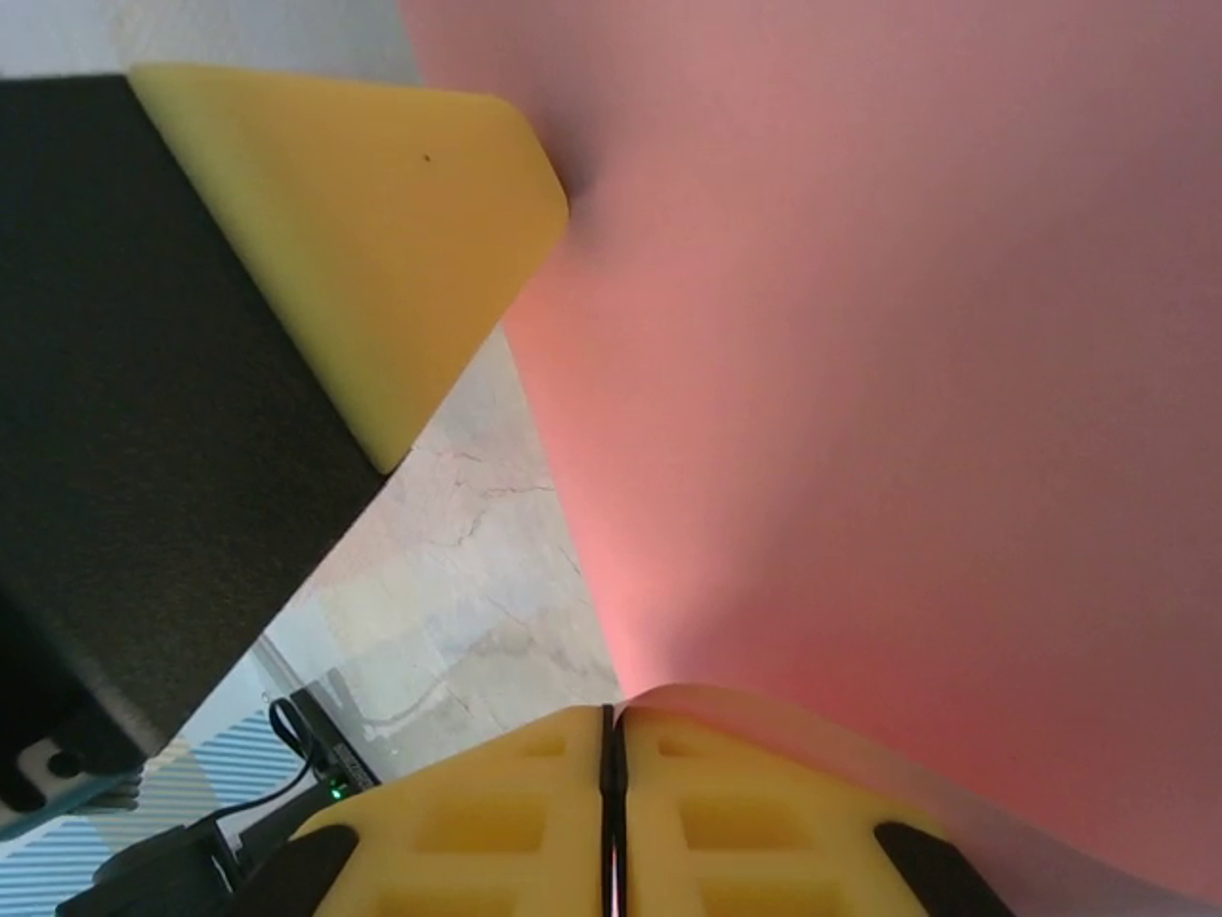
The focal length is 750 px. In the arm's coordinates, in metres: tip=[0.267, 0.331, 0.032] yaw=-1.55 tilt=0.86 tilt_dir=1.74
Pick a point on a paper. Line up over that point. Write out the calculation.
Paper: at (898, 383)
Going straight down, the gripper lands at: (724, 661)
Gap right in the picture ≈ 0.016 m
Gap up in the picture ≈ 0.049 m
Picture right, in the arm's axes = (cos(yaw), sin(yaw)) = (cos(-1.55), sin(-1.55)) = (0.021, -1.000)
Picture up, in the arm's axes = (-sin(yaw), cos(yaw)) = (1.000, 0.021)
Move = gap right × picture right + gap up × picture up = 0.016 × (0.021, -1.000) + 0.049 × (1.000, 0.021) = (0.049, -0.015) m
New position = tip + move = (0.267, 0.331) + (0.049, -0.015) = (0.316, 0.316) m
Distance to move = √(0.049² + (-0.015)²) = 0.051 m
Lined up before the move (within 0.02 m)? 0.051 ≥ 0.02, so no
